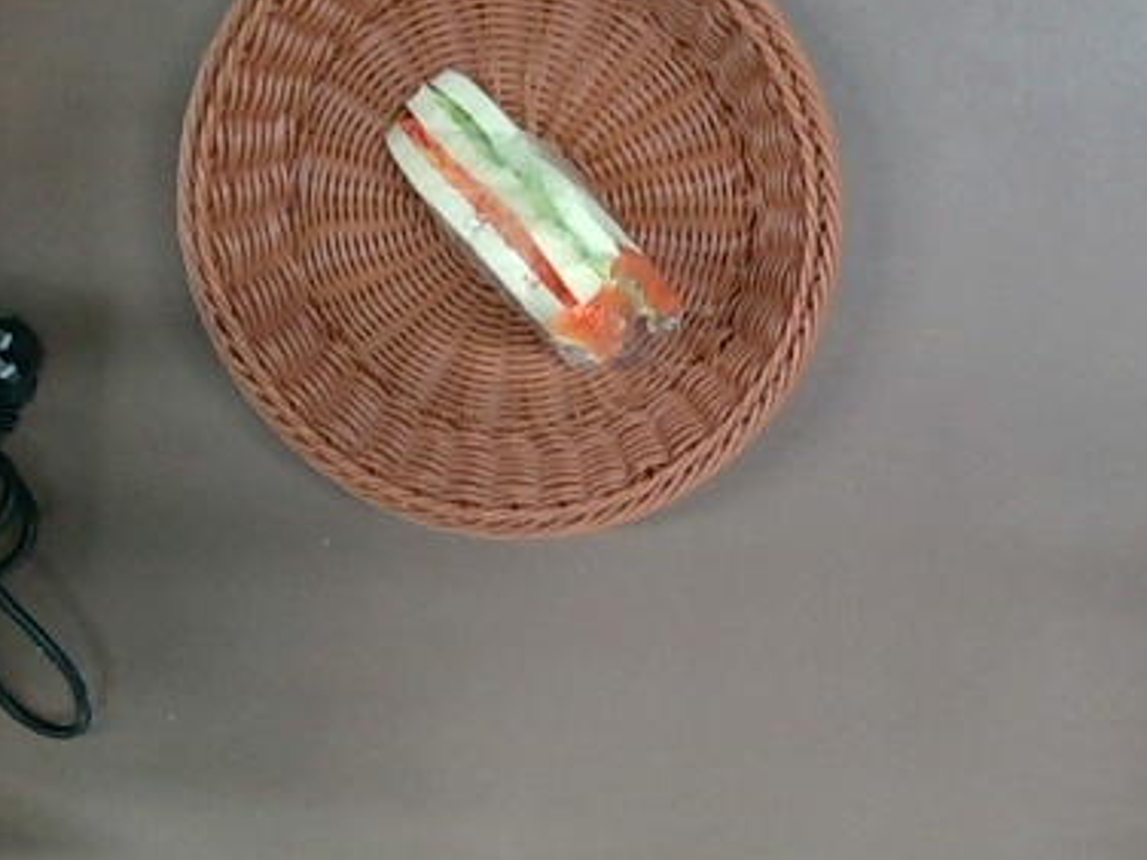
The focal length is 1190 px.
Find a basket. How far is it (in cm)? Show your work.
Position in the image: (593, 7)
Edge pixels: (181, 199), (837, 199)
Apparent size = 837 - 181 = 656 px
Actual size ≈ 29.2 cm
Distance = focal length * actual size / apparent size = 1190 * 29.2 / 656 = 53.0 cm
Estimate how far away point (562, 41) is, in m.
0.541
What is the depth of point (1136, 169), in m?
0.577
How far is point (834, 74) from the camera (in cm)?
56.4
